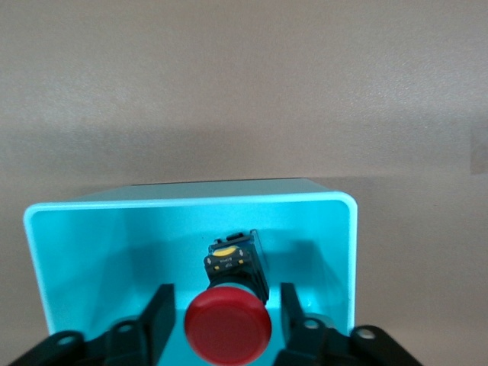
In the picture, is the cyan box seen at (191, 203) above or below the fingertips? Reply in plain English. The cyan box seen at (191, 203) appears above the fingertips in the picture.
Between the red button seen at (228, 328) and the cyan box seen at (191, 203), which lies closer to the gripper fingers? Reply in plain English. The red button — that one's closer.
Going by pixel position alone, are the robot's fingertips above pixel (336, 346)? Yes.
